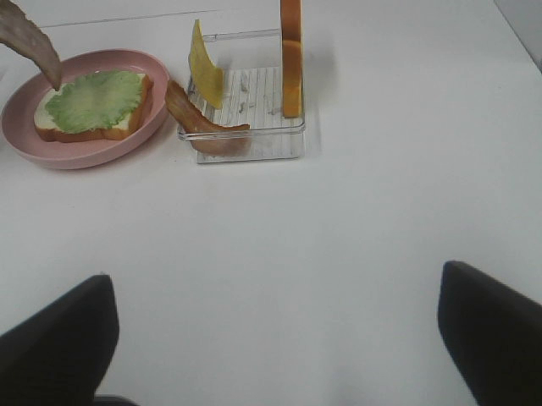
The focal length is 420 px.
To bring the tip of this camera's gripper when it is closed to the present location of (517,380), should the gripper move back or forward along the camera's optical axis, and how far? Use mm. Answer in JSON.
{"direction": "back", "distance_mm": 33}

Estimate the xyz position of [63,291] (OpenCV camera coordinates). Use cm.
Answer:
(-18.9, 9.5, 39.0)

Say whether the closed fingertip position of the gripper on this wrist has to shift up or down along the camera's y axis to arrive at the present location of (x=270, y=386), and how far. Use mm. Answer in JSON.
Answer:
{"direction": "down", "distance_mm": 118}

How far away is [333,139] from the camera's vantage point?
476mm

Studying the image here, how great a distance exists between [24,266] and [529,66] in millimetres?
603

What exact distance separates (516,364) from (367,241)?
304 mm

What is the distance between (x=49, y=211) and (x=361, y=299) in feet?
1.091

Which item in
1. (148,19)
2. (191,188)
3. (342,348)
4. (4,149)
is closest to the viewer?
(342,348)

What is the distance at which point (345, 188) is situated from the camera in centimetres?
43.2

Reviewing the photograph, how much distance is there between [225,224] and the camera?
41.8 centimetres

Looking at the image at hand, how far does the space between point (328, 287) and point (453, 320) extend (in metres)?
0.258

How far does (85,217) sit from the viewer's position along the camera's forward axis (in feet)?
1.452

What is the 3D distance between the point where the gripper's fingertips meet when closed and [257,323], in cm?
24.5

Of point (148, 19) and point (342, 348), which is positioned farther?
point (148, 19)

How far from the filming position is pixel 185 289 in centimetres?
37.8

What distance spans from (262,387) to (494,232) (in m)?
0.242

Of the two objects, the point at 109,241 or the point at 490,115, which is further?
the point at 490,115

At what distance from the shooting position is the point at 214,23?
0.660 m

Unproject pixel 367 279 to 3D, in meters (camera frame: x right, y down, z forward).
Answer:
(0.083, 0.080, 0.366)

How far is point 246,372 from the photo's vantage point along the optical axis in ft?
1.076

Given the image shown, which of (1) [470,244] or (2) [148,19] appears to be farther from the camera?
(2) [148,19]

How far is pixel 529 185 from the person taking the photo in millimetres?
409

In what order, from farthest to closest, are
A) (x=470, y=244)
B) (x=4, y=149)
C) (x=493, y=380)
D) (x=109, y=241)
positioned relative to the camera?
(x=4, y=149) > (x=109, y=241) > (x=470, y=244) > (x=493, y=380)

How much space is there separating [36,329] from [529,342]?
98mm

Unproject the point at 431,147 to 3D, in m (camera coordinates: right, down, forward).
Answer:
(0.171, -0.042, 0.454)

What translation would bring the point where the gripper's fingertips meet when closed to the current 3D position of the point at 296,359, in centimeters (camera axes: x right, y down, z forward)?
(2.0, 10.3, 20.9)

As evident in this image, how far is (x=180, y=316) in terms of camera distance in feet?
1.190
